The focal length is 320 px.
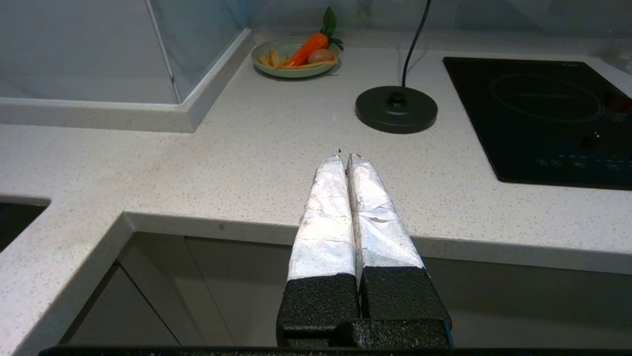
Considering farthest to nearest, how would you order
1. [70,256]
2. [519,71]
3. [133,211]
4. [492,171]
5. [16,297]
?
[519,71], [492,171], [133,211], [70,256], [16,297]

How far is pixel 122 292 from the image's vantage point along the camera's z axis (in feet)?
1.39

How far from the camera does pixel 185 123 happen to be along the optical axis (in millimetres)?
520

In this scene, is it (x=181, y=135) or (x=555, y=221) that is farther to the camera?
(x=181, y=135)

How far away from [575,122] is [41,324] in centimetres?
76.7

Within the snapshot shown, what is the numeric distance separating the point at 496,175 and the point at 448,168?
6.5cm

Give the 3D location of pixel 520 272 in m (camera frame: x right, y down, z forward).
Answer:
(0.255, 0.113, 0.397)

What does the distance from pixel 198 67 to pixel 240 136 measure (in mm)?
156

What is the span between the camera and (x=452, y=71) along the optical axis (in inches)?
27.27

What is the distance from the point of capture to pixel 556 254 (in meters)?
0.36

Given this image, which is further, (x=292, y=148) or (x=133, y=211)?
(x=292, y=148)

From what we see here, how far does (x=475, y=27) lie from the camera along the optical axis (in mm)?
768

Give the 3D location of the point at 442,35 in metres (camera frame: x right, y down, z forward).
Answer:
(0.309, -0.351, 0.778)

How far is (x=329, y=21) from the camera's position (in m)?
0.75

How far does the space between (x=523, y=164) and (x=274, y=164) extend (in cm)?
35.8

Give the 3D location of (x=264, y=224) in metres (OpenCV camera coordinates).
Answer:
(-0.061, 0.052, 0.394)

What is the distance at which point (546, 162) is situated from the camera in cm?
46.0

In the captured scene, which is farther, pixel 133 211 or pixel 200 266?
pixel 200 266

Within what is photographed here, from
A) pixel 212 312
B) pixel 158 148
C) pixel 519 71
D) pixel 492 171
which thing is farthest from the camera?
pixel 519 71

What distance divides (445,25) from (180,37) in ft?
1.99

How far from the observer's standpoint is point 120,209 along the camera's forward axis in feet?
1.36

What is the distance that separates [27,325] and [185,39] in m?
0.42

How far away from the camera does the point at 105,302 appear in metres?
0.40
